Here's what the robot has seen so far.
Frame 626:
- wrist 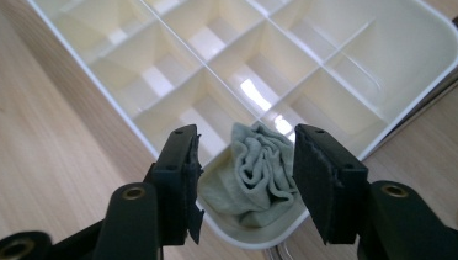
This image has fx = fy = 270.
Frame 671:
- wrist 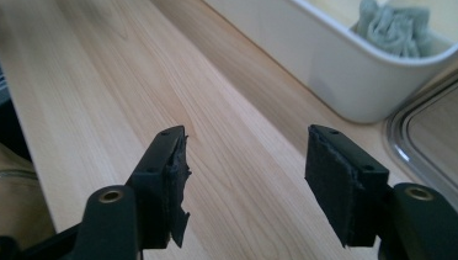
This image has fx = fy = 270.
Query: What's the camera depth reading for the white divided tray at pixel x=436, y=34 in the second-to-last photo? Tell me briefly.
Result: 18 cm.
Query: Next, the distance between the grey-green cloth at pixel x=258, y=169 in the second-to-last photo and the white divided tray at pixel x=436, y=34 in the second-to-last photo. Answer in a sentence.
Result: It's about 15 cm.
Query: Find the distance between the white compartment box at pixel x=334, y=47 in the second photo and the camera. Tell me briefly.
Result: About 16 cm.
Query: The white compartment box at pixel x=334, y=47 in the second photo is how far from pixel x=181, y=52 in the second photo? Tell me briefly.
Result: 15 cm or so.
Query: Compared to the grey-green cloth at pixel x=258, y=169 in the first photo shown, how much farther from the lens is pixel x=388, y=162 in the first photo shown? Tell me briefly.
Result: 6 cm more distance.
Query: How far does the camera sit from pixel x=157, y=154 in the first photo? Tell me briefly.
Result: Estimated at 15 cm.
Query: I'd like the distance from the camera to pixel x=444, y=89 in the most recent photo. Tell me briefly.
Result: Maybe 21 cm.
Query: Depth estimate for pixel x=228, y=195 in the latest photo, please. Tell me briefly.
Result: Depth: 19 cm.
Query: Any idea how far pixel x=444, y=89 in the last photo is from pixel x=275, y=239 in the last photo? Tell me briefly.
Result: About 17 cm, straight-line.
